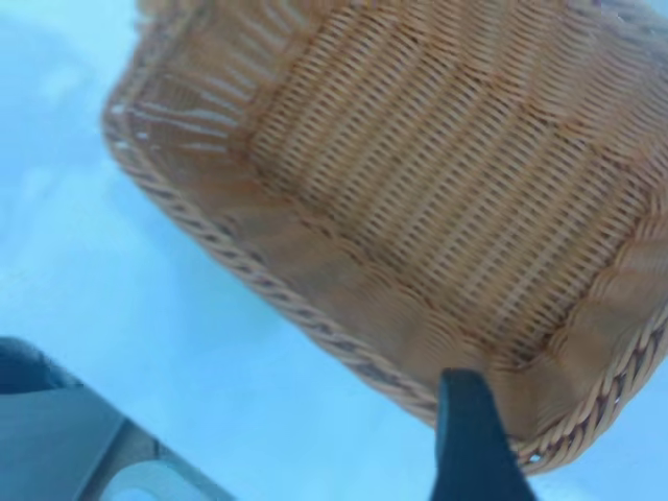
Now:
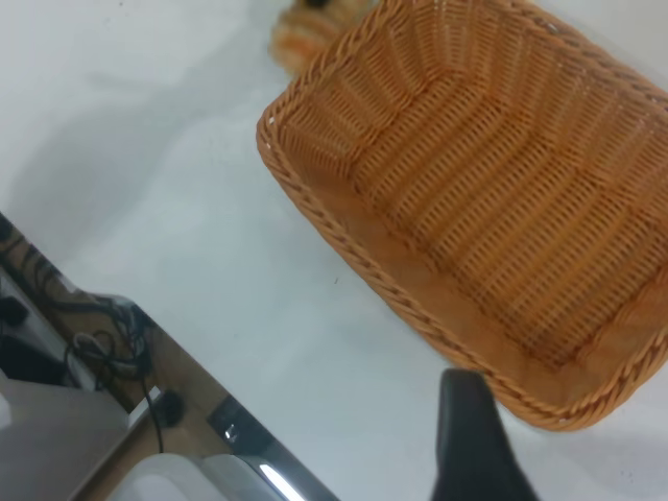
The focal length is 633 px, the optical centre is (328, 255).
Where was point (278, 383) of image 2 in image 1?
[202, 421]
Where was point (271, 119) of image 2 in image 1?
[116, 107]
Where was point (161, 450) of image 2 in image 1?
hidden
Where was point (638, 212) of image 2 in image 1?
[603, 150]
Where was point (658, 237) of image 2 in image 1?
[632, 180]
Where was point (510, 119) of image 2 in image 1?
[431, 51]
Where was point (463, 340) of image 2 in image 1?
[398, 367]
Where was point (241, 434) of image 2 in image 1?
hidden
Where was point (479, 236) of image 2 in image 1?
[413, 210]
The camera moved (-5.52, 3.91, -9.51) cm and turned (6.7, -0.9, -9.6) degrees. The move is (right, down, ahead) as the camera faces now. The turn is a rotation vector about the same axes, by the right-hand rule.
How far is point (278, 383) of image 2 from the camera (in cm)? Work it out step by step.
Same point in image 1: (202, 421)
Lens distortion: small
Corrected for the turn = (202, 421) rotated by (-6.7, 0.9, 9.6) degrees = (175, 478)
Disparity in x = 175 − 278 = -103 px
Pixels from centre = 175 − 328 = -153 px
Depth = (focal length × move right − pixels from centre × move ahead) / disparity = (633 × (-5.52) − (-153) × (-9.51)) / (-103) = (-3494.16 − 1455.03) / (-103) = -4949.19 / (-103) = 48.1 cm
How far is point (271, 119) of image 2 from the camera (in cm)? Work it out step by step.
Same point in image 1: (116, 107)
Lens distortion: small
Corrected for the turn = (116, 107) rotated by (-6.7, 0.9, 9.6) degrees = (152, 152)
Disparity in x = 152 − 271 = -119 px
Pixels from centre = 152 − 328 = -176 px
Depth = (focal length × move right − pixels from centre × move ahead) / disparity = (633 × (-5.52) − (-176) × (-9.51)) / (-119) = (-3494.16 − 1673.76) / (-119) = -5167.92 / (-119) = 43.4 cm
